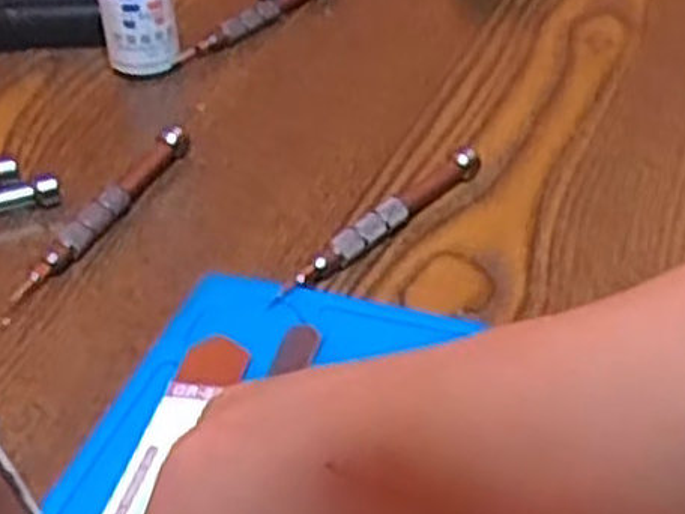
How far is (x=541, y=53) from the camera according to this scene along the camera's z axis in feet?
1.582

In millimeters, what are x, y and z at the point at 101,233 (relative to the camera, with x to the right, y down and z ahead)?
(-83, -8, 385)

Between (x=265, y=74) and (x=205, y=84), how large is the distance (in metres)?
0.028

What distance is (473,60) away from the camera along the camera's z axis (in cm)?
47.2

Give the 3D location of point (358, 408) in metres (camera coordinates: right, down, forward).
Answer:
(0.003, 0.025, 0.183)

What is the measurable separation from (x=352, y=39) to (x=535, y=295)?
197 mm

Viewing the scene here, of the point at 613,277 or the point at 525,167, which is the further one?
the point at 525,167

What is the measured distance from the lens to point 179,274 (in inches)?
14.50

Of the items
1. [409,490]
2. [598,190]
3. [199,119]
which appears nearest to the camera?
[409,490]

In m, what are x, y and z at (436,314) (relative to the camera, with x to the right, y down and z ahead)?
(0.030, 0.018, 0.346)

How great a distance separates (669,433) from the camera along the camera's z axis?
0.577 feet

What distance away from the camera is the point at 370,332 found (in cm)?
34.3

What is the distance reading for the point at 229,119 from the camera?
1.473 ft

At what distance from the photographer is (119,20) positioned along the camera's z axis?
1.501 feet

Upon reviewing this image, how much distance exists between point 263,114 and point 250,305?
124 millimetres

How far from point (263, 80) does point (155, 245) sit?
0.403 feet

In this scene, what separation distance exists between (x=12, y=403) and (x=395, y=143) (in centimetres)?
18.0

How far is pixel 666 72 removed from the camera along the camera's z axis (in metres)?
0.473

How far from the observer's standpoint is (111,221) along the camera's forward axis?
39.0 cm

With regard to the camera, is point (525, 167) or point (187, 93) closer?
point (525, 167)

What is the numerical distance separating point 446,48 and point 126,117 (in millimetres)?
148

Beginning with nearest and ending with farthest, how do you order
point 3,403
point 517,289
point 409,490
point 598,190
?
point 409,490, point 3,403, point 517,289, point 598,190

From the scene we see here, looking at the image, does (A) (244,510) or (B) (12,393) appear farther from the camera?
(B) (12,393)
